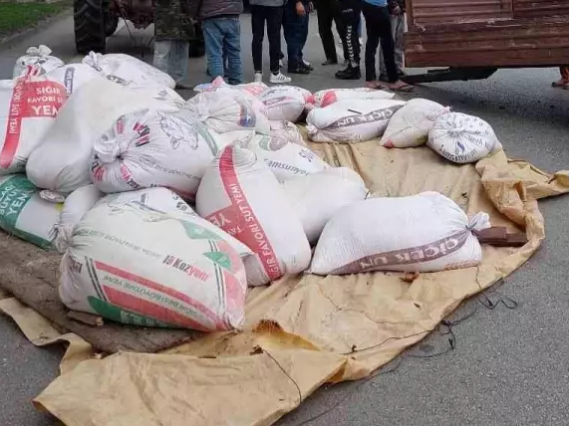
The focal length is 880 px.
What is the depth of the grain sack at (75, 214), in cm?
438.7
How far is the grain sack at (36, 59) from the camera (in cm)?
610.9
